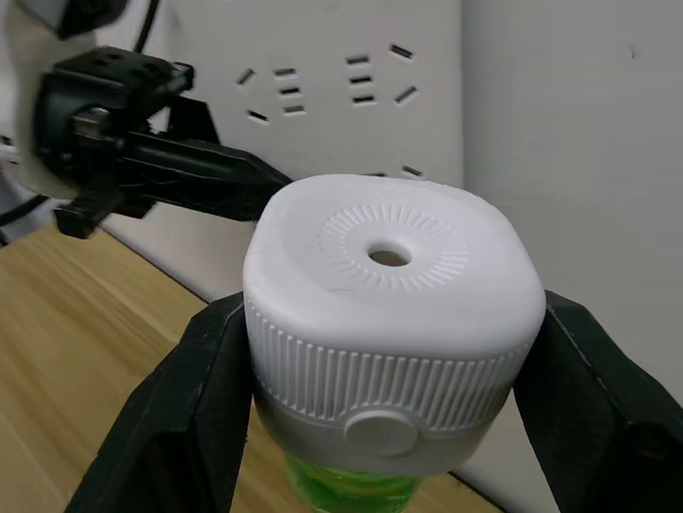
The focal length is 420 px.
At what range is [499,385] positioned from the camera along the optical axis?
0.240 ft

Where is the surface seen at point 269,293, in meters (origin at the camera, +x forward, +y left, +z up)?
(0.068, 0.012, -0.006)

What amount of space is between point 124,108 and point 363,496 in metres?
0.136

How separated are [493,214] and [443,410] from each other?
0.050 metres

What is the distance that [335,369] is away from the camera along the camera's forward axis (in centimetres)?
6.5

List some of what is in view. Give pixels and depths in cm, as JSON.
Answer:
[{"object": "heater", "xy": [388, 322], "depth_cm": 6.4}]

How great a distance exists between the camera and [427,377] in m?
0.066

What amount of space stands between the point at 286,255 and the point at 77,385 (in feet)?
1.310

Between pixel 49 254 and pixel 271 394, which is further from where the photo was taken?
pixel 49 254

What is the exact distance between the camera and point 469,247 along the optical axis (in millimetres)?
84

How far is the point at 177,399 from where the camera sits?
0.062m

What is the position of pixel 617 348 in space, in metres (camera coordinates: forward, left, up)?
(0.070, -0.046, -0.016)

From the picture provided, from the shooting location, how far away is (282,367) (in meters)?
0.070

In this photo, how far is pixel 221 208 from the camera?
0.490 feet

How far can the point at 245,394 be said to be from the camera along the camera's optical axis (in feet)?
0.273

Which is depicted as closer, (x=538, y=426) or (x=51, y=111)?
(x=538, y=426)

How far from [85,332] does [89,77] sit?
1.180ft
